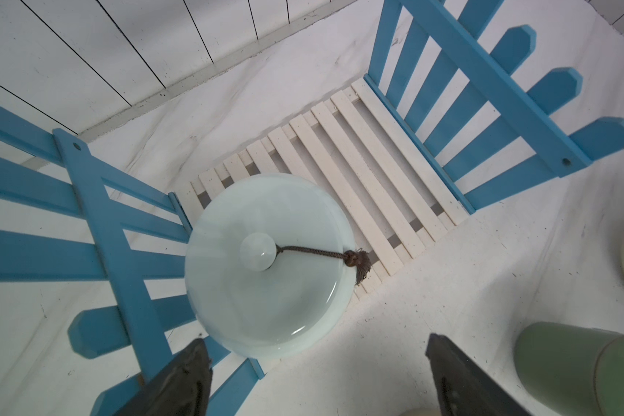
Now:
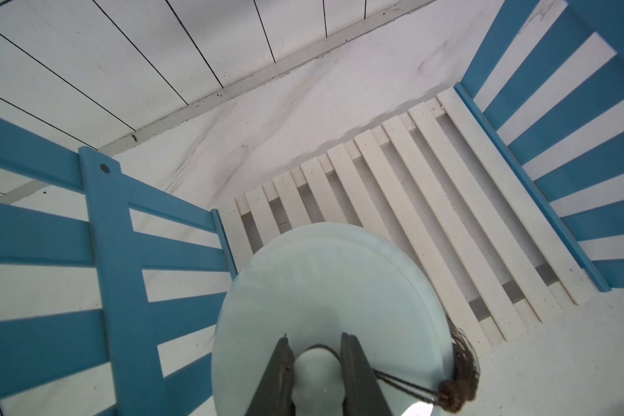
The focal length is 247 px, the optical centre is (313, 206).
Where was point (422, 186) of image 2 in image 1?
[345, 155]
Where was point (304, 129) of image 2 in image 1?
[246, 118]
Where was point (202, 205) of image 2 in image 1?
[160, 189]
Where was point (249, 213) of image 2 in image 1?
[204, 192]
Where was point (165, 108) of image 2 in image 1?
[108, 110]
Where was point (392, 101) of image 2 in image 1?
[316, 90]
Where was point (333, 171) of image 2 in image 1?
[274, 150]
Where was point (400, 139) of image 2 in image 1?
[326, 120]
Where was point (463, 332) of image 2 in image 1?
[384, 258]
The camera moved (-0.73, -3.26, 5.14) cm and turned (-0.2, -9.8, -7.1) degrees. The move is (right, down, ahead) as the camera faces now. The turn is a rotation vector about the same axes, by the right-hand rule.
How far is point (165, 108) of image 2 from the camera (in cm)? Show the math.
In image 1: (108, 110)
Lens distortion: small
With the camera's turn undone = (108, 110) rotated by (0.2, 9.8, 7.1) degrees = (182, 100)
Shift in x = 182 − 165 = 17 px
Pixels from centre = 182 − 313 = -131 px
Depth = (focal length × move right − pixels from centre × move ahead) ÷ shift = (247 × (-0.73) − (-131) × 5.14) ÷ 17 = (-180.31 − (-673.34)) ÷ 17 = 493.03 ÷ 17 = 29.0 cm
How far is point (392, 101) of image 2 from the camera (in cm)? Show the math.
In image 1: (316, 90)
Lens distortion: small, but non-square pixels can throw off triangulation
Estimated depth ≈ 26.1 cm
